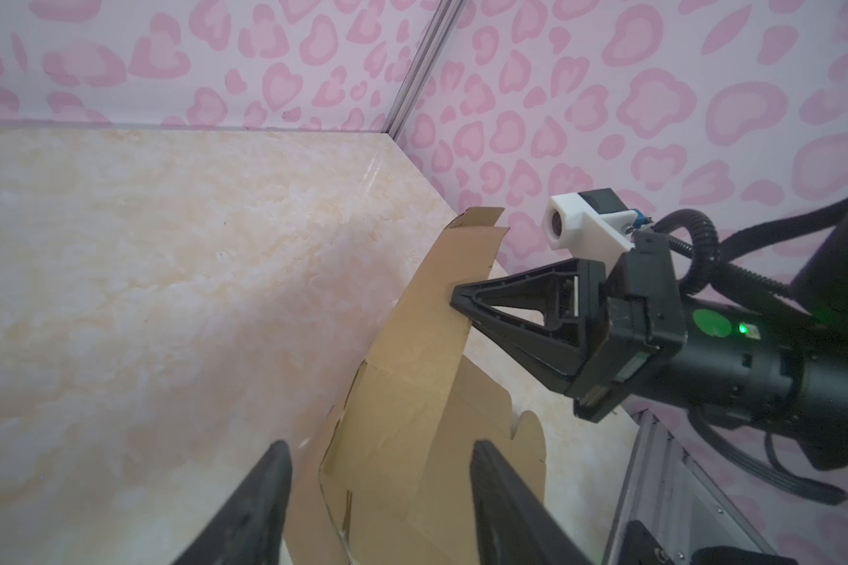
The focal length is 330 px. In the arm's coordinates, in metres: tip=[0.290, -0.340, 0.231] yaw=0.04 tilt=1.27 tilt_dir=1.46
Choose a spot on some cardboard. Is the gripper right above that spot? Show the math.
Cardboard: pixel (361, 474)
Going straight down, the gripper lands at: (243, 553)
Gap right in the picture: about 0.025 m
Gap up in the picture: about 0.016 m
Picture right, in the arm's axes = (cos(yaw), sin(yaw)) = (cos(0.04), sin(0.04)) = (0.999, 0.040)
Picture up, in the arm's axes = (-sin(yaw), cos(yaw)) = (-0.040, 0.999)
Move = gap right * picture right + gap up * picture up = 0.025 * (0.999, 0.040) + 0.016 * (-0.040, 0.999) = (0.024, 0.017) m
Target = tip + move = (0.290, -0.340) + (0.024, 0.017) = (0.314, -0.323) m
Distance to move = sqrt(0.024^2 + 0.017^2) = 0.029 m
Lined up (within 0.02 m)? 0.029 >= 0.02, so no
